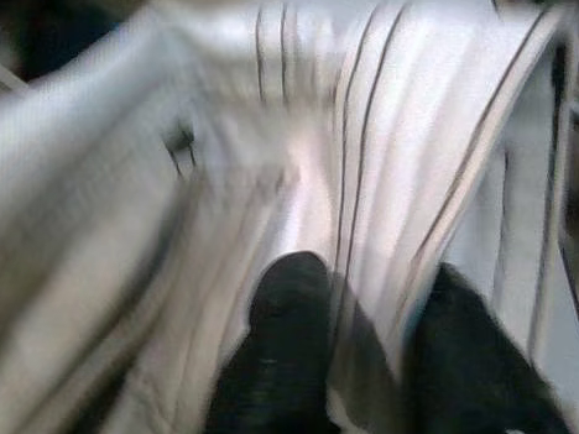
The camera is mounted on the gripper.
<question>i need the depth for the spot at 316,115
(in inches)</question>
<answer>4.9</answer>
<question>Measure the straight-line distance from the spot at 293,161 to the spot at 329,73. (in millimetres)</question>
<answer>23</answer>
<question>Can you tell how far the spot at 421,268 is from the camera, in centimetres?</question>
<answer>7.3</answer>
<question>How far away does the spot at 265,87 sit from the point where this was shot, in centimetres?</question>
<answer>13.3</answer>
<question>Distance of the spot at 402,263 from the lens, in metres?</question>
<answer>0.076</answer>
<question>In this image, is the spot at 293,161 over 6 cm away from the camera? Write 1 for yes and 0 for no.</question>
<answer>1</answer>
